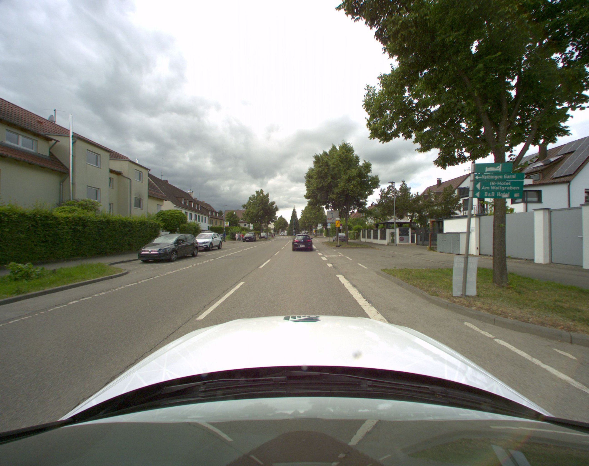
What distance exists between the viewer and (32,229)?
1008 cm

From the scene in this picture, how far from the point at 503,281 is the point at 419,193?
19.6 metres

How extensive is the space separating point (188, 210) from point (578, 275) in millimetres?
48638

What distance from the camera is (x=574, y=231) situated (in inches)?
318

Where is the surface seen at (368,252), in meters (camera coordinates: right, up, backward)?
(5.19, -1.51, -16.28)

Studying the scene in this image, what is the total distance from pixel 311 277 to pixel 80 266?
976 cm

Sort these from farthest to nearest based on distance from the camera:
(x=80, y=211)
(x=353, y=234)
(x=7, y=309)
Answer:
(x=353, y=234)
(x=80, y=211)
(x=7, y=309)

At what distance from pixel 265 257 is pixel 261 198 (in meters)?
35.8

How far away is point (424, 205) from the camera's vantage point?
19.4 m

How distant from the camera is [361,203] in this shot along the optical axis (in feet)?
80.3

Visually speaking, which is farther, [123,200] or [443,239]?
[123,200]

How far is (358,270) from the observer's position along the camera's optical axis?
28.7 feet

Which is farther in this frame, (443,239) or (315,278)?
(443,239)

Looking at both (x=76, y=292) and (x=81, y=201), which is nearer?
(x=76, y=292)

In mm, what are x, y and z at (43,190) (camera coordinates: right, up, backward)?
(-17218, 2742, -14854)

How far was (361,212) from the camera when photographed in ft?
96.4

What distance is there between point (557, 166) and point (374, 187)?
65.5 ft

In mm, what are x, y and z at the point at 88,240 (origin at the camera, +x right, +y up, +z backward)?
(-12142, -508, -12731)

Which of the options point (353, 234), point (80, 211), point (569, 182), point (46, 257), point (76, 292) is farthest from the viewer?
point (353, 234)

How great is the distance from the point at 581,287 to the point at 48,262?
19468mm

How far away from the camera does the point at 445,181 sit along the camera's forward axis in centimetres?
4330

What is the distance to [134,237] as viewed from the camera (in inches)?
645

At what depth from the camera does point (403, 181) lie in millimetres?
21407
